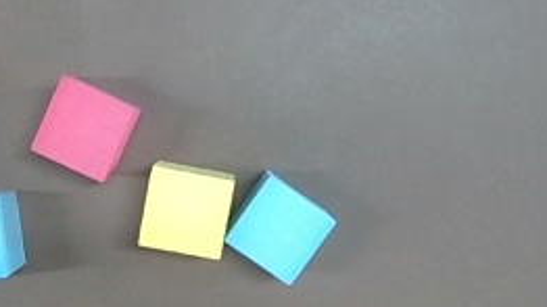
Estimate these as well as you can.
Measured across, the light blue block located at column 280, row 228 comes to 6.1 centimeters.
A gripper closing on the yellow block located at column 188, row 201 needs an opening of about 6.2 centimeters.
